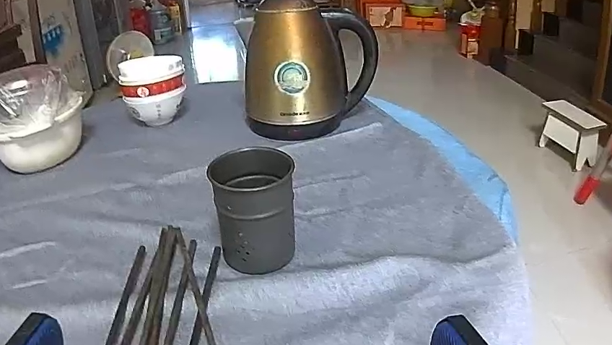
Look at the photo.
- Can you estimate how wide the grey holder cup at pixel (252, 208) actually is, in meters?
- 0.071m
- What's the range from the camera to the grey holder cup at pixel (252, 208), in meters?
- 0.386m
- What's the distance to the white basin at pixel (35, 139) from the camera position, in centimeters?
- 63.5cm
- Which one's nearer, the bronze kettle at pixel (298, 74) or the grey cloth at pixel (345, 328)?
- The grey cloth
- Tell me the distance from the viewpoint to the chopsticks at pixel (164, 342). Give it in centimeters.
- 36.0cm
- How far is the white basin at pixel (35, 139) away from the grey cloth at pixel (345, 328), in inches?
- 20.9in
